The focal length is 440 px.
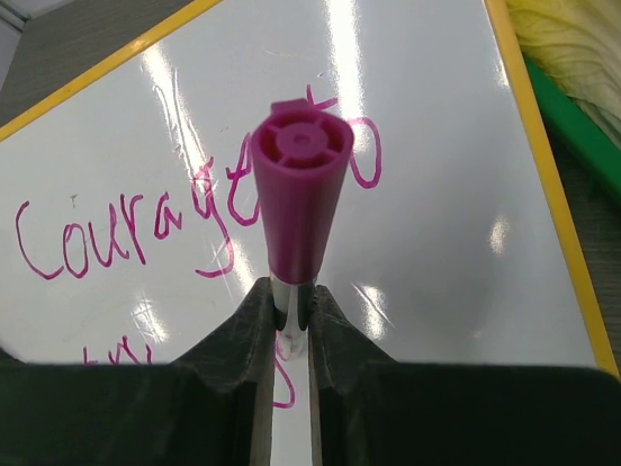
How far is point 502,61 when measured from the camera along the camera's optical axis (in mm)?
149

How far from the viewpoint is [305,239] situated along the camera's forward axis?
0.246ft

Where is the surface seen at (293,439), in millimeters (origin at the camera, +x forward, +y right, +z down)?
(213, -9, 101)

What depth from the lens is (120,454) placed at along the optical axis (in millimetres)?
30

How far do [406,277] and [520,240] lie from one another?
0.043m

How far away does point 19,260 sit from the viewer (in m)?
0.250

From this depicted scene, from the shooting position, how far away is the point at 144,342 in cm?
23.2

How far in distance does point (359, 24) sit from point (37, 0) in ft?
2.516

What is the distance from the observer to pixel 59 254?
239mm

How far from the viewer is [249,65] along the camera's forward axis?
7.00 inches

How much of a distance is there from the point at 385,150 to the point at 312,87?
38 mm

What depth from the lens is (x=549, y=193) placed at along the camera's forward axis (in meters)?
0.154

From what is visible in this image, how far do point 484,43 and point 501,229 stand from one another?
0.064m

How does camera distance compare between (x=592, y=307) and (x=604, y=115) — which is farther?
(x=604, y=115)

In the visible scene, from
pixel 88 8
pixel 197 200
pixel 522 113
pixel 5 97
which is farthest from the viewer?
pixel 5 97

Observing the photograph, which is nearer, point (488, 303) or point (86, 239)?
point (488, 303)

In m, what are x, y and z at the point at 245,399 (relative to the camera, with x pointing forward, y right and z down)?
(0.056, -0.008, 0.021)

